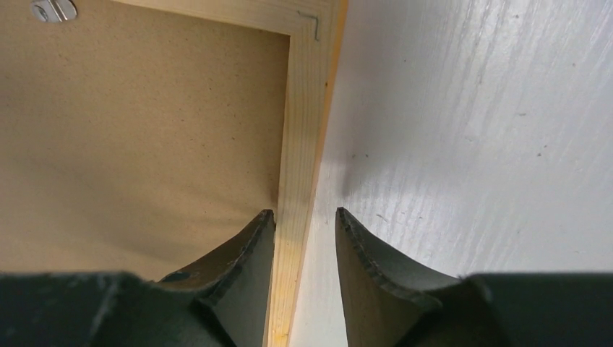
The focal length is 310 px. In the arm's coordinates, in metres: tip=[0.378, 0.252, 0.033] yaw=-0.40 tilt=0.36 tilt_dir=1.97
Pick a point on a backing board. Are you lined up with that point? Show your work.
Backing board: pixel (144, 130)
Going straight down, the gripper lands at: (305, 209)
Error right in the image ≈ -0.083 m
Error up in the image ≈ 0.031 m
Image right, in the arm's axes = (cos(yaw), sin(yaw)) = (cos(-0.40), sin(-0.40)) = (0.921, -0.389)
Image up, in the arm's axes = (-sin(yaw), cos(yaw)) = (0.389, 0.921)
Move = error right × image right + error up × image up = -0.083 × (0.921, -0.389) + 0.031 × (0.389, 0.921) = (-0.064, 0.061) m
Target = tip + move = (0.378, 0.252) + (-0.064, 0.061) = (0.314, 0.313) m
Distance to move = √((-0.064)² + 0.061²) = 0.088 m
Lined up (within 0.02 m)? 0.088 ≥ 0.02, so no
